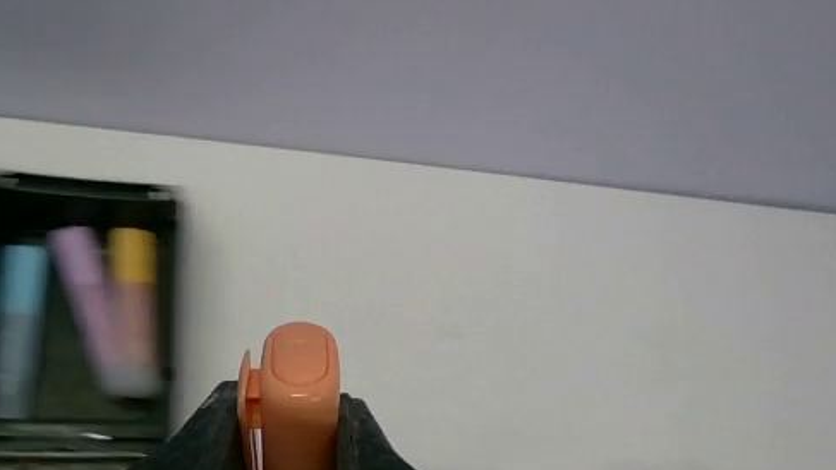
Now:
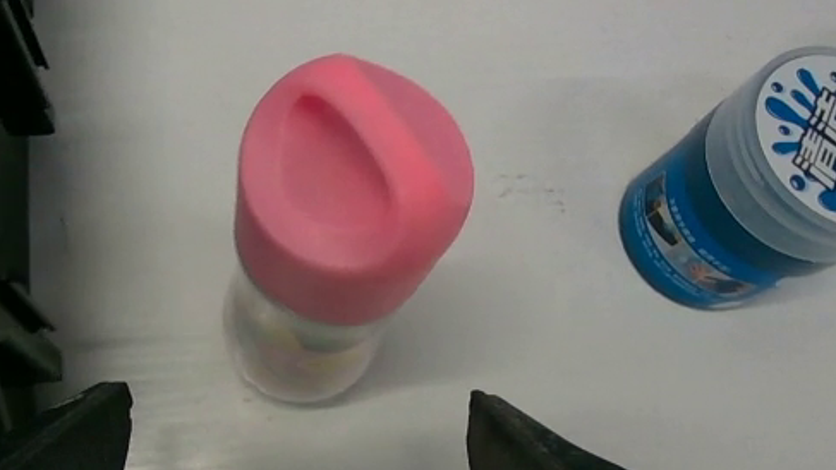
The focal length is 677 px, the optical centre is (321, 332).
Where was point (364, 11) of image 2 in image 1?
hidden
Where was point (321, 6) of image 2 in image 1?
hidden
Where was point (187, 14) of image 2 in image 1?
hidden
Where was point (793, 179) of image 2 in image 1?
out of view
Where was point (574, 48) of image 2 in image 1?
out of view
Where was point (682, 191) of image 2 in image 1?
out of view
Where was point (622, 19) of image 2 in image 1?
[511, 455]
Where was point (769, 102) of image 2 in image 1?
out of view
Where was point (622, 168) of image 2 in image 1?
out of view
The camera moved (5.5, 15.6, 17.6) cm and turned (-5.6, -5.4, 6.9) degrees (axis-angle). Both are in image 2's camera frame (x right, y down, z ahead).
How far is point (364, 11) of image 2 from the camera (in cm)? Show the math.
Match in image 1: hidden, so can't triangulate
Depth by eye ≈ 27.2 cm
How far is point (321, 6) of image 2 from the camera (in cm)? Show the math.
Match in image 1: hidden, so can't triangulate
Depth by eye ≈ 27.0 cm
